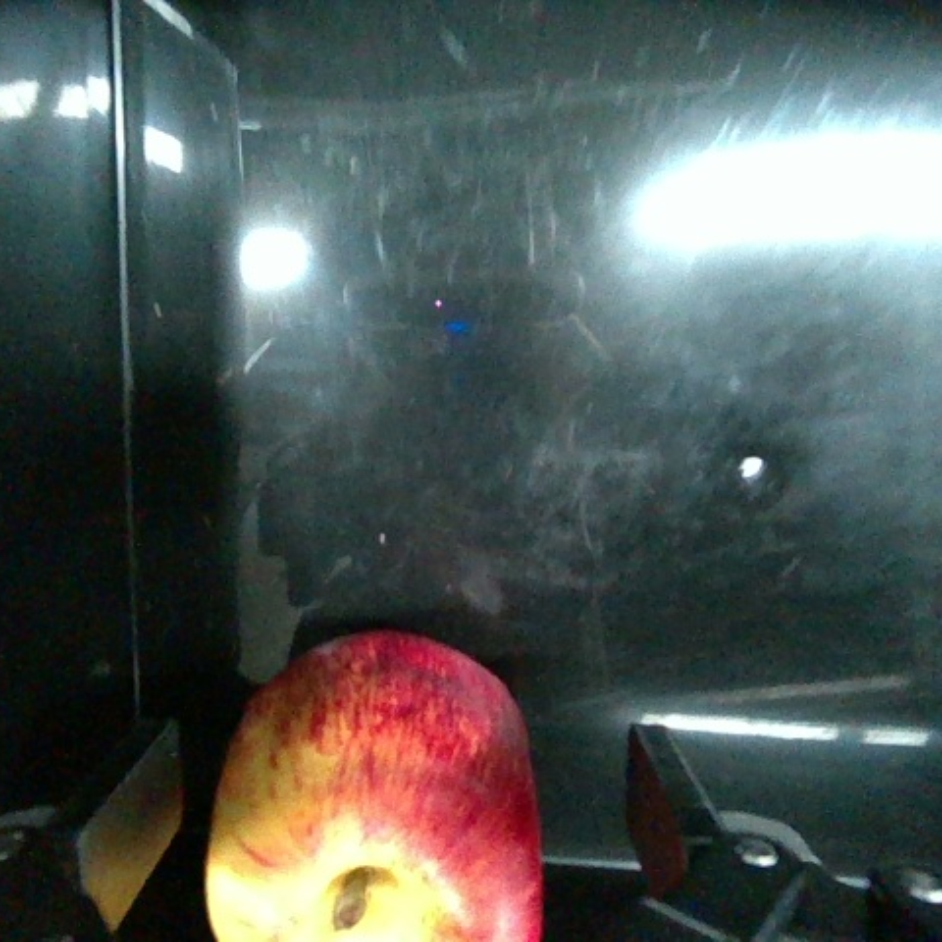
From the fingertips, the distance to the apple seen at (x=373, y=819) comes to 3.0 cm.
